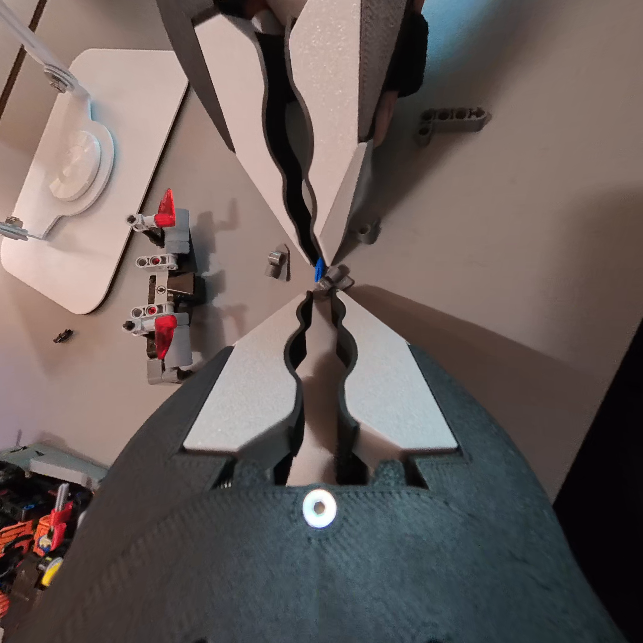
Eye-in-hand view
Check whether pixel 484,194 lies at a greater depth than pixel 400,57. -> yes
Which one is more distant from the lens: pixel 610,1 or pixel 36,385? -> pixel 36,385
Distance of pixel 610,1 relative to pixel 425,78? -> ~82 mm
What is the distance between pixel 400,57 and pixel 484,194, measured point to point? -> ~71 mm
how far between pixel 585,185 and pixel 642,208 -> ~23 mm
